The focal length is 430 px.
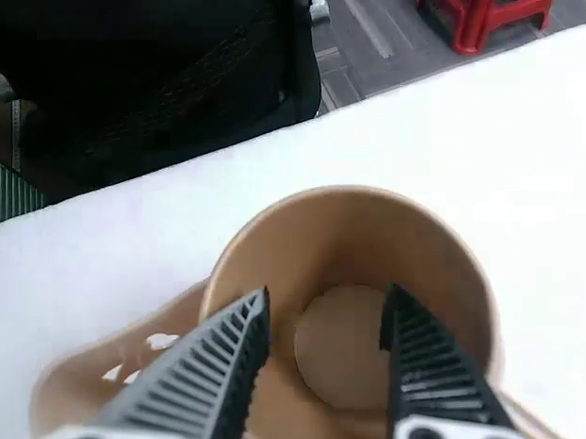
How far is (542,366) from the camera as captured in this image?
26.6 cm

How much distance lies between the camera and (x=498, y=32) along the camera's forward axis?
132.0 centimetres

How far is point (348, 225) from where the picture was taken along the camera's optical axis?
16.3 cm

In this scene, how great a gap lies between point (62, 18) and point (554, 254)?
500 millimetres

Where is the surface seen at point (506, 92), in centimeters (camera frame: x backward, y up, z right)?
(-36.2, 10.8, 18.0)

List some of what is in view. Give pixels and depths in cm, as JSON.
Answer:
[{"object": "brown paper cup", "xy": [351, 229], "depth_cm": 16.6}]

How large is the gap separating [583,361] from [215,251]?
0.844 ft

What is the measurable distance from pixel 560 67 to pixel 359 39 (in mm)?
1055

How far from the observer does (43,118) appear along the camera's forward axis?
662 millimetres

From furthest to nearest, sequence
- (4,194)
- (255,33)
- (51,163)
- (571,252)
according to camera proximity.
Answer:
(4,194), (51,163), (255,33), (571,252)

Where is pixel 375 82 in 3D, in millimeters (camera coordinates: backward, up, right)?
(-1242, 398, 240)

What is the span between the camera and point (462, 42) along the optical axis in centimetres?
128.7

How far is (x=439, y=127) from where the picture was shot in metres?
0.354

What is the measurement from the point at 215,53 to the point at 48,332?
38.5 centimetres

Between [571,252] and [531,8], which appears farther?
[531,8]

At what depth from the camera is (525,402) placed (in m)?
0.258

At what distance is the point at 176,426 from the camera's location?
79 mm

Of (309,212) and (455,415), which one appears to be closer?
(455,415)
